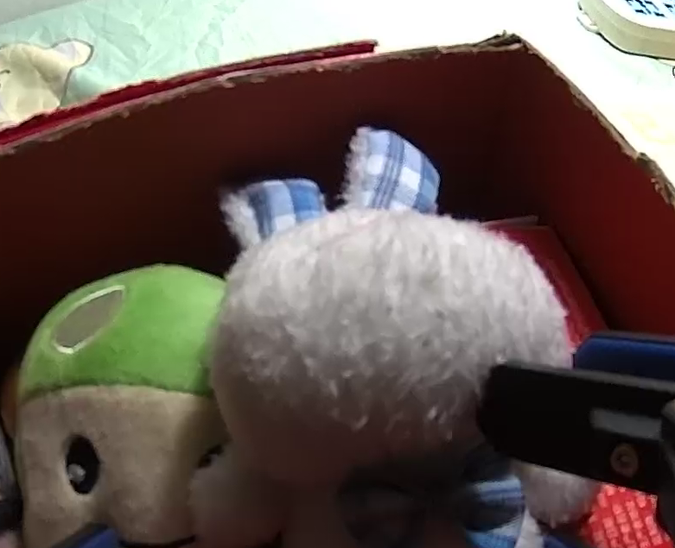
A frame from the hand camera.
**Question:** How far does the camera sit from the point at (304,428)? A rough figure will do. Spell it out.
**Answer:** Eleven centimetres.

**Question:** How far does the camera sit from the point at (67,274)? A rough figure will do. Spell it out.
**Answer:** Twenty centimetres.

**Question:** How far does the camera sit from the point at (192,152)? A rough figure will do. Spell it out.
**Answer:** Nineteen centimetres.

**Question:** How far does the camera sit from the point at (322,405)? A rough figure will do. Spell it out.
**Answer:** Eleven centimetres.

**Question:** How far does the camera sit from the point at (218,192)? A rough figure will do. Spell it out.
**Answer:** Twenty centimetres.

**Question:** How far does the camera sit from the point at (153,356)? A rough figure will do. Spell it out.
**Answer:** Fourteen centimetres.

